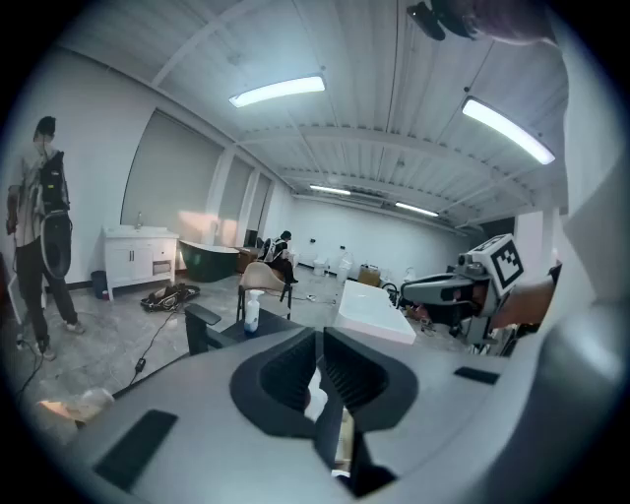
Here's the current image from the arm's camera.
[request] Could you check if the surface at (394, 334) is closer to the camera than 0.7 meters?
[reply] No.
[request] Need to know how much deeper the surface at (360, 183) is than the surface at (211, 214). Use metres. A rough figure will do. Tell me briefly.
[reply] 1.1 meters more distance.
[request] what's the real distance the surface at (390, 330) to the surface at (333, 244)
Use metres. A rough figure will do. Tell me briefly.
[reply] Roughly 4.7 meters in a straight line.
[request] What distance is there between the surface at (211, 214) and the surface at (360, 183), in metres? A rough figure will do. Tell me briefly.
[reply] Roughly 4.5 meters.
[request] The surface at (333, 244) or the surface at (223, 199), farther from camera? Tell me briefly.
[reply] The surface at (333, 244) is further away.
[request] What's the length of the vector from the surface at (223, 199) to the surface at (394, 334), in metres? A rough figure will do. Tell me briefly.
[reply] About 5.0 meters, straight-line.
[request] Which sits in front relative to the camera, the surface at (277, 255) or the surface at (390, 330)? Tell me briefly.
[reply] The surface at (390, 330) is nearer the lens.
